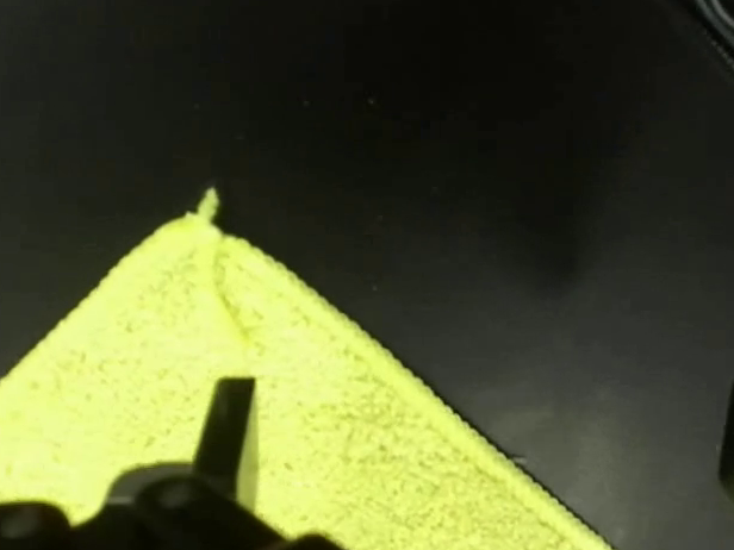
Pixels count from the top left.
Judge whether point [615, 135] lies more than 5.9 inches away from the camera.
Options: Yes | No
Yes

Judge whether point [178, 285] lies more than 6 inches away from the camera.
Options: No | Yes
Yes

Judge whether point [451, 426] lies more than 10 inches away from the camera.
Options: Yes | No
No

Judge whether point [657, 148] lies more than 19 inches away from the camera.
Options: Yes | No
No

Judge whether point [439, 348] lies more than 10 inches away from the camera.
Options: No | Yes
No

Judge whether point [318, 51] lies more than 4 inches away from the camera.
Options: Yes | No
Yes

